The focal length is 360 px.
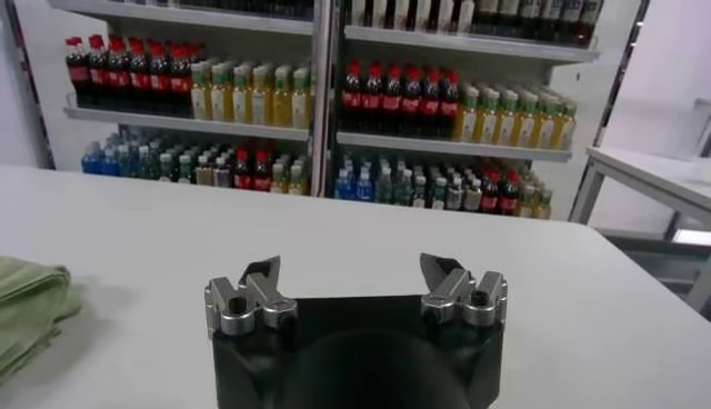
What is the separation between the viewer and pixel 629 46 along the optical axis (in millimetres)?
1122

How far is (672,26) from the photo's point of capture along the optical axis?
173.3 cm

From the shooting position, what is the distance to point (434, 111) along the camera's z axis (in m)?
1.314

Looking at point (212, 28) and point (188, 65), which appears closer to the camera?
point (188, 65)

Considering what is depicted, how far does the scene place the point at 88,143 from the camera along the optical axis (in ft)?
4.549

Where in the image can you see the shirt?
(28, 306)

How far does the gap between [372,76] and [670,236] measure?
205.0cm

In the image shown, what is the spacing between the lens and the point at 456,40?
1.228 m

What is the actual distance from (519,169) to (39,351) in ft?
5.271

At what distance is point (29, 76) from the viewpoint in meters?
1.172

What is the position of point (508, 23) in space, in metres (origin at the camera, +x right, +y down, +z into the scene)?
(0.513, -0.627, 1.245)

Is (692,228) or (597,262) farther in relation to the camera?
(692,228)

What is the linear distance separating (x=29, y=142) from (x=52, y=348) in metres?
2.380

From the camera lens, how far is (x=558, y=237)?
51.9 cm

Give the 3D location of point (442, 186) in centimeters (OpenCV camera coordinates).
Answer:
(31.8, -7.6, 139.2)

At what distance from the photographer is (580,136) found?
4.361 ft

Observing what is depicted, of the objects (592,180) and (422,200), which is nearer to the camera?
(592,180)

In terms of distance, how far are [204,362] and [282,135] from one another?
114.1cm
